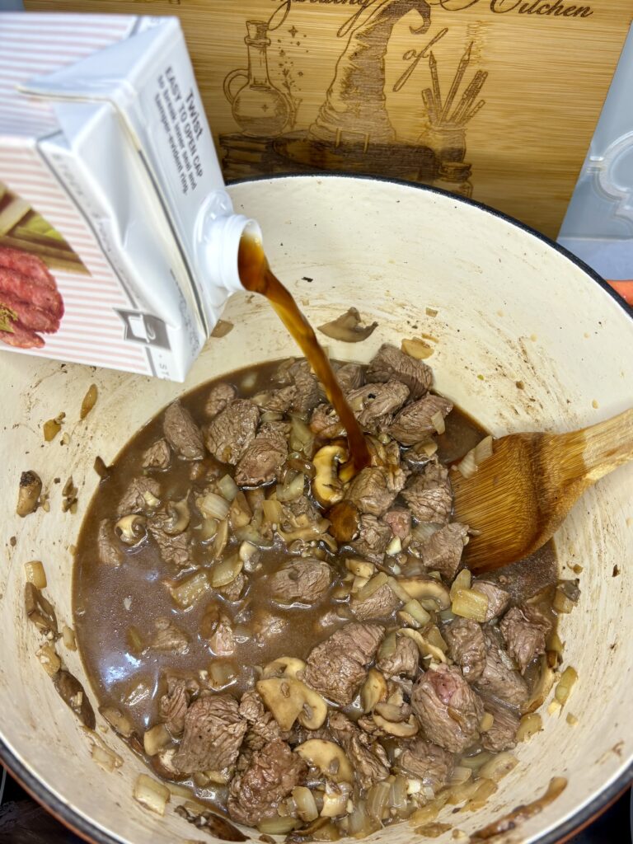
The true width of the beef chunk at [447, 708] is 0.029m.
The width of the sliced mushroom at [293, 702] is 0.023m.
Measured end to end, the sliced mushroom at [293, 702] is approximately 0.035m.
